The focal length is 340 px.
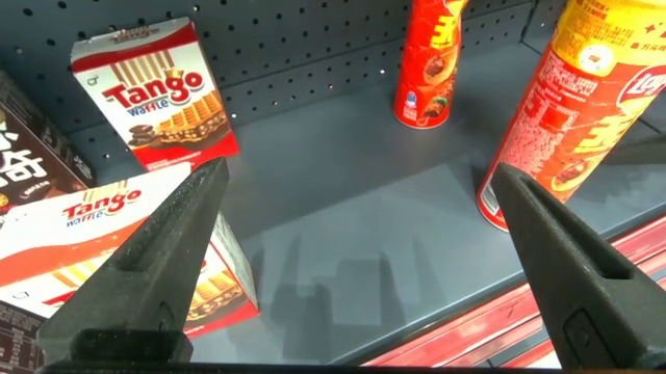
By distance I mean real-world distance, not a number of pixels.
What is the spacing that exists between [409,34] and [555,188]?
18.6cm

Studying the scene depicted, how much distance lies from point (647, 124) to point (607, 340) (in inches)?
18.71

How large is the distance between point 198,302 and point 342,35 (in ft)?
1.028

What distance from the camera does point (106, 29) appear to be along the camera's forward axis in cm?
29.6

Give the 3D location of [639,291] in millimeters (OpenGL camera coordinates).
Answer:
(66, -22, -75)

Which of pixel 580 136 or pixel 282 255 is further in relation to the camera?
pixel 282 255

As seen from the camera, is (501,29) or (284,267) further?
(501,29)

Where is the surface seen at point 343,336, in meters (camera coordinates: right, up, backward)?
(0.007, -0.112, -0.263)

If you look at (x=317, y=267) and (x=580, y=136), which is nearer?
(x=580, y=136)

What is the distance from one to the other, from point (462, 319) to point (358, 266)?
0.092m

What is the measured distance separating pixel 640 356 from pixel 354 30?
0.388m

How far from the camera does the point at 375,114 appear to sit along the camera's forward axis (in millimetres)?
421

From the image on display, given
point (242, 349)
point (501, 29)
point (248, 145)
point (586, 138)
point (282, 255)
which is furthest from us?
point (501, 29)

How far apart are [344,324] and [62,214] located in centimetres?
19.8

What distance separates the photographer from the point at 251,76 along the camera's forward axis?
379 millimetres

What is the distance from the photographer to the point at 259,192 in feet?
1.158

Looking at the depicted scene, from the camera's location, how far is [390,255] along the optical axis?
0.305 metres

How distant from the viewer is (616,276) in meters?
0.081

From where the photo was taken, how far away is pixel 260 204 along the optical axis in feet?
1.129

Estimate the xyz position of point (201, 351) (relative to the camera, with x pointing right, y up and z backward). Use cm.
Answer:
(-10.2, -12.3, -25.8)

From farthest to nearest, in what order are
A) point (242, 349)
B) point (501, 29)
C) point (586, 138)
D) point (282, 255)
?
point (501, 29) → point (282, 255) → point (242, 349) → point (586, 138)

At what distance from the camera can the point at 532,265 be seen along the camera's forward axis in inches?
4.02

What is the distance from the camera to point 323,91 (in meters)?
0.430
